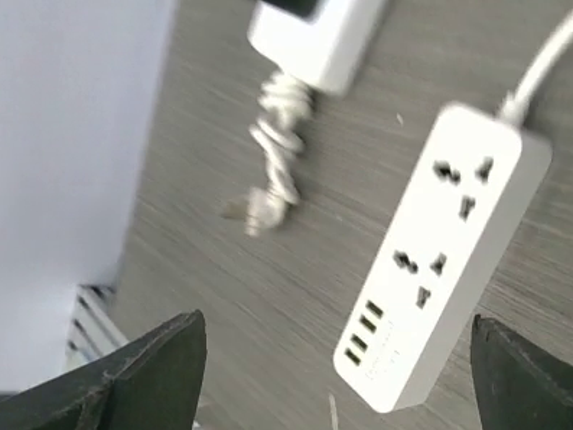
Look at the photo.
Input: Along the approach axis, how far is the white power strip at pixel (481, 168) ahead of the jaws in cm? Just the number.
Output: 11.5
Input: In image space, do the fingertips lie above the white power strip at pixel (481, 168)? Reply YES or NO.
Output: NO
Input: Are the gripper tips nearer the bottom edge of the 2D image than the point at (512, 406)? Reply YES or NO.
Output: NO
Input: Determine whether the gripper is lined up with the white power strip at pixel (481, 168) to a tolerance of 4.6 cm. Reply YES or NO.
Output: NO
